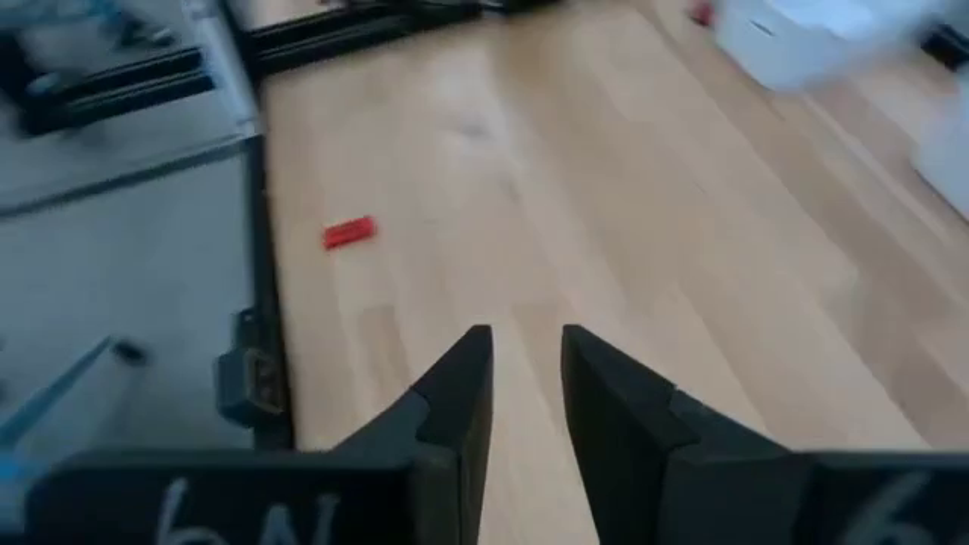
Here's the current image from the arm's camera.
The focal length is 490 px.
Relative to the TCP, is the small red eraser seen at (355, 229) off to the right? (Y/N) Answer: N
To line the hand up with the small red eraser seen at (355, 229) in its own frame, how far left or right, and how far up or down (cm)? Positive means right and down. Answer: (-13.7, 7.5)
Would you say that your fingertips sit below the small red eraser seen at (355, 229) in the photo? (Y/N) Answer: Y
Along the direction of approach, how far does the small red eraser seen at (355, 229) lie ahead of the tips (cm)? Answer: 36.7
